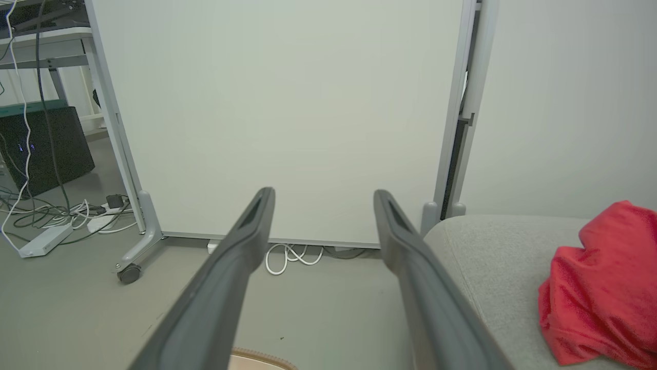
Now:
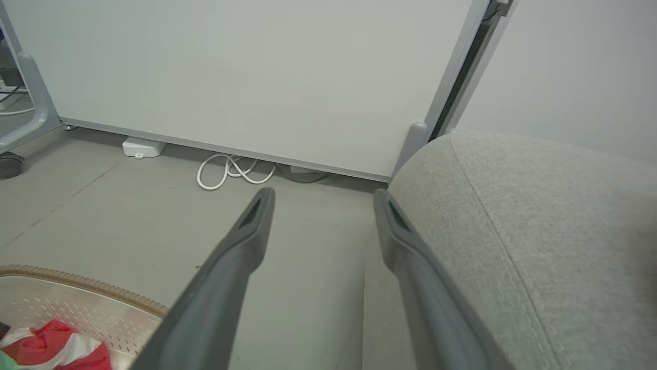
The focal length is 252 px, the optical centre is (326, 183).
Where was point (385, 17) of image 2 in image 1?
[388, 140]
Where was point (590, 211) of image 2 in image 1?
[516, 268]
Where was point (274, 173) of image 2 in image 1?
[323, 254]
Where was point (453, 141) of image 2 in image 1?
[446, 227]
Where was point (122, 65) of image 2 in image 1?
[212, 192]
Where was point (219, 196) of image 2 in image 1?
[285, 279]
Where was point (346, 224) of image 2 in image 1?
[387, 290]
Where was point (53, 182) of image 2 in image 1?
[162, 282]
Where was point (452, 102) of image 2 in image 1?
[451, 183]
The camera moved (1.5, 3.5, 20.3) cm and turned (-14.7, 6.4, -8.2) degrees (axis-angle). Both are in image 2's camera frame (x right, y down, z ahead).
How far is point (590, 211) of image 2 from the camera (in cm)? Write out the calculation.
Match in image 1: (516, 268)
Lens distortion: too large to triangulate
Depth by eye ≈ 16.7 cm
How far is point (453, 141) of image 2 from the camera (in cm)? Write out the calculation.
Match in image 1: (446, 227)
Lens distortion: small
Corrected for the turn = (446, 227) rotated by (14.7, -6.4, 8.2) degrees = (409, 175)
Parallax in x = 409 − 453 = -44 px
Pixels from centre = 409 − 326 = 83 px
Depth = (focal length × move right − pixels from centre × move ahead) ÷ parallax = (252 × 1.5 − 83 × 20.3) ÷ (-44) = (378 − 1684.9) ÷ (-44) = -1306.9 ÷ (-44) = 29.7 cm
